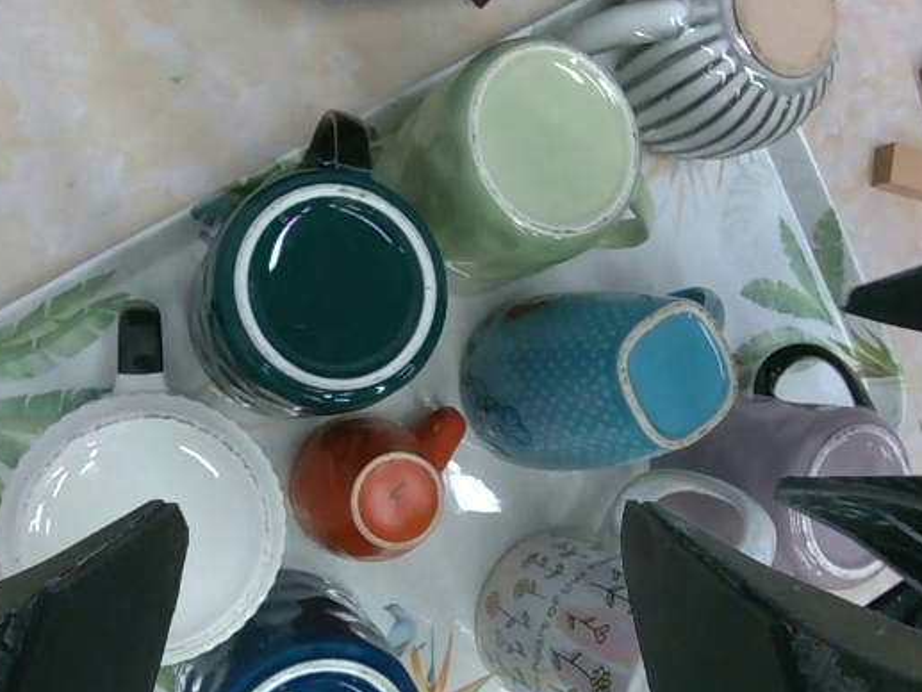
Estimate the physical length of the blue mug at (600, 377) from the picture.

11.8 centimetres.

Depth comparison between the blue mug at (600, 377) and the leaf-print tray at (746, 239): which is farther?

The leaf-print tray.

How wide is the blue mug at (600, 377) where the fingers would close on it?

6.9 centimetres.

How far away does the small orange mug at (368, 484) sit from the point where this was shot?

29.4 centimetres.

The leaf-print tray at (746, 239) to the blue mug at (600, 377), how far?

20.4 centimetres.

